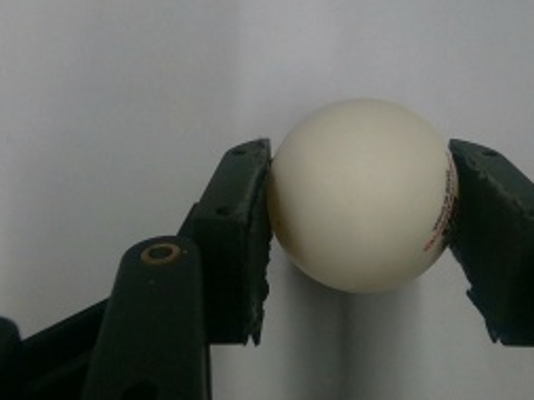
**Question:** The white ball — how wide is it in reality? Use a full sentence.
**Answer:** For the white ball, the width is 0.032 metres.

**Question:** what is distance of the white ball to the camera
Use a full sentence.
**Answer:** The scene depth at the white ball is 0.072 metres.

